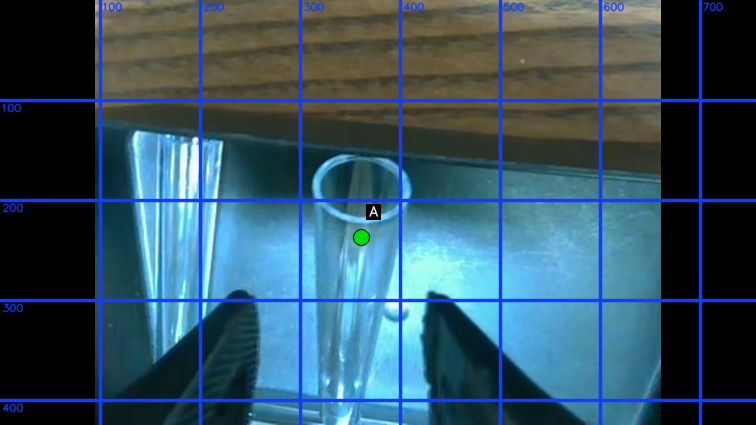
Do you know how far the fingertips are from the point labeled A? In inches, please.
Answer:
1.4 inches
